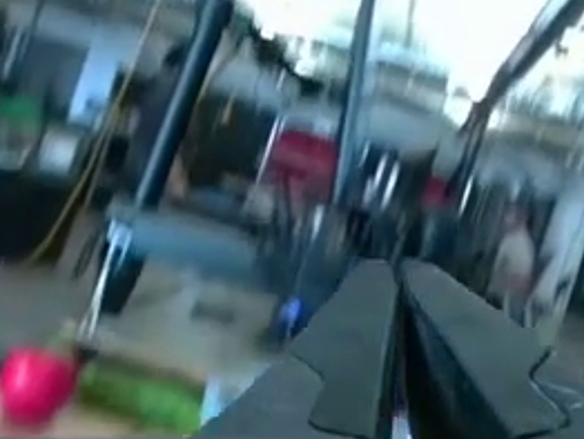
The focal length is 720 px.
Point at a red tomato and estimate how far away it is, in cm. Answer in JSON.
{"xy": [36, 373], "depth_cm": 63.4}
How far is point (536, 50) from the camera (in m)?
4.49
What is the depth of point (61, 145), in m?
4.47
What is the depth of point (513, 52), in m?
4.53
